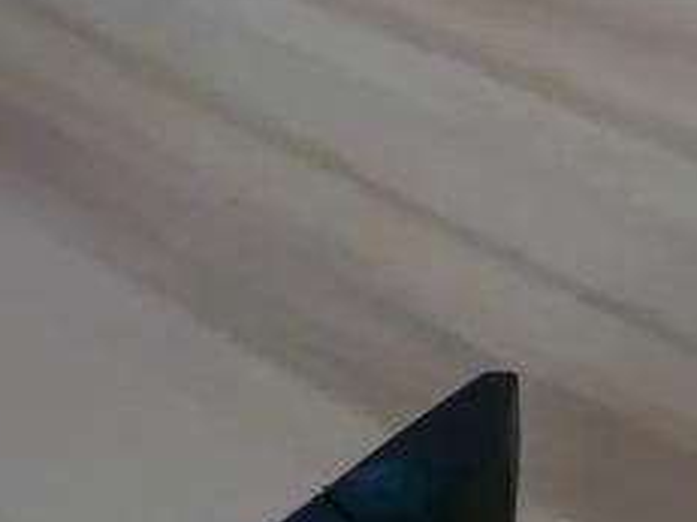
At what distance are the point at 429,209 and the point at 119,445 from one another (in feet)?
0.33

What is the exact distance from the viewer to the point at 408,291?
24.3cm

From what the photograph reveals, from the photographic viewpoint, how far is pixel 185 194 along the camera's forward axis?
0.883 ft

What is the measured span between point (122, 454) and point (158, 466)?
1.1cm

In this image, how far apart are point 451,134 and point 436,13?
3.1cm

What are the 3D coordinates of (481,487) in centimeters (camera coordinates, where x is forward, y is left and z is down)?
(8.1, -1.1, 1.9)

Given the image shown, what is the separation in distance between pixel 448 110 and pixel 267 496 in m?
0.10

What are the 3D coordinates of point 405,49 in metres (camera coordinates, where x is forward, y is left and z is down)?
(0.248, -0.015, -0.053)

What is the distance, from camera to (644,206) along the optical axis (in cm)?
22.2

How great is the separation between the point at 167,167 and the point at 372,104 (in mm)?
58

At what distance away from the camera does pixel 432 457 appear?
8.2 centimetres

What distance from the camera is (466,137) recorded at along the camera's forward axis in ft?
0.79

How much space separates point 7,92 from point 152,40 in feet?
0.15

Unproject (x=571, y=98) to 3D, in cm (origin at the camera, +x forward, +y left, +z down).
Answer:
(23.0, -5.4, -3.9)

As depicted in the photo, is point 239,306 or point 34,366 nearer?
point 239,306

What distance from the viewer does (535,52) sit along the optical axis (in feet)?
0.77

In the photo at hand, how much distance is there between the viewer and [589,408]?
8.80 inches

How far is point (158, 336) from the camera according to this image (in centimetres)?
26.9

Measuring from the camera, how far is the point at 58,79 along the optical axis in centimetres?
28.7
